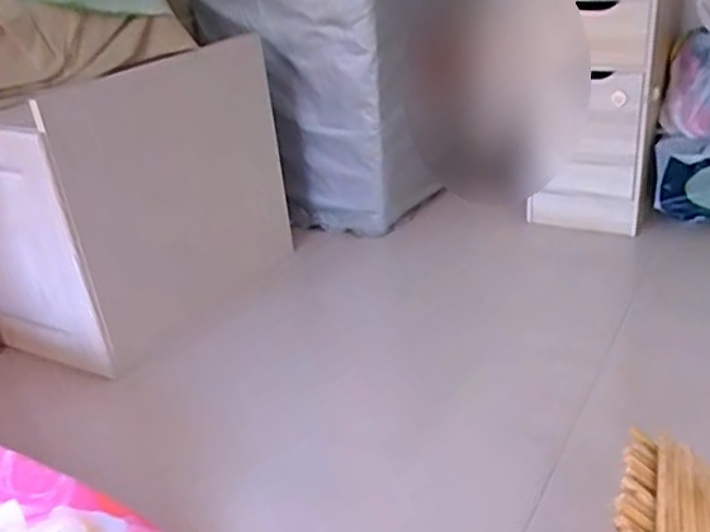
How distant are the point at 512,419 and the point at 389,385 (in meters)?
0.321

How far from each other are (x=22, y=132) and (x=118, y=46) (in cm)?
64.4

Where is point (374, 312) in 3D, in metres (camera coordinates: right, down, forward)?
(0.054, 0.124, 1.930)

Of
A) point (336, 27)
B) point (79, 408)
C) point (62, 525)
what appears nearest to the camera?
point (62, 525)

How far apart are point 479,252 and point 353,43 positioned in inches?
25.35

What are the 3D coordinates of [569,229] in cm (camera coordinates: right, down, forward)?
(57.6, -9.7, 191.4)

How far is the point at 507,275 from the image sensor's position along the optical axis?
1934mm

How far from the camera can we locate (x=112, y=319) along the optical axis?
1607 millimetres

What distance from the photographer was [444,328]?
1916 mm

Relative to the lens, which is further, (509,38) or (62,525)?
(509,38)

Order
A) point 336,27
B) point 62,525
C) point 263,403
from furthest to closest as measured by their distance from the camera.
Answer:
point 336,27
point 263,403
point 62,525

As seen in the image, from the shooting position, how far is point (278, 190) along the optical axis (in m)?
2.097

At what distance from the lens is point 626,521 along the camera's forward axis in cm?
59.7

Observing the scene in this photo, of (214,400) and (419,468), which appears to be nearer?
(214,400)

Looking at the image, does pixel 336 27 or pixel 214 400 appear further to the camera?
pixel 336 27

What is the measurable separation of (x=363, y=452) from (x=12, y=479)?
0.825 m

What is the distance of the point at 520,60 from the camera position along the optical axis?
70.80 inches

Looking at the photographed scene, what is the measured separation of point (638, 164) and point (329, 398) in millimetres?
958

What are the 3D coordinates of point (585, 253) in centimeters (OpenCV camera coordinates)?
(60.1, -3.1, 185.9)

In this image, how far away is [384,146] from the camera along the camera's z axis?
6.229 ft

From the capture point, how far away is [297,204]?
7.216ft

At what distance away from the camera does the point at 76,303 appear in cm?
156.4

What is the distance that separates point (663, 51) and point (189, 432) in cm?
140.4
